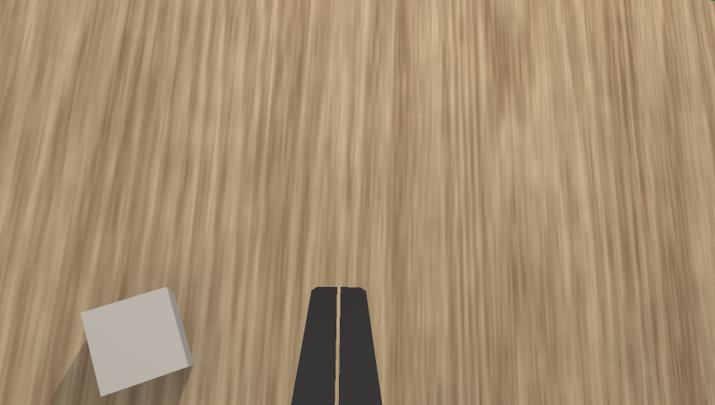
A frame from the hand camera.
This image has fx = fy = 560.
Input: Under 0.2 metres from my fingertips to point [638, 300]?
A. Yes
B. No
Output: B
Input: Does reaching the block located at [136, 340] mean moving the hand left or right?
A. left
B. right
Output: A
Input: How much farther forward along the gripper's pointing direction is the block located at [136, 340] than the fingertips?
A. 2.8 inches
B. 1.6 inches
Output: A
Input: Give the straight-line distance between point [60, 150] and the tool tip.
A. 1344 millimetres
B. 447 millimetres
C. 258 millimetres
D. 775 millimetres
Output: C
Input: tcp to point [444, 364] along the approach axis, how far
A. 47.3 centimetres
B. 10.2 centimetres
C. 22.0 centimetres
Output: B
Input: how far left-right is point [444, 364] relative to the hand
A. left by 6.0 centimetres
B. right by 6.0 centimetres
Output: B
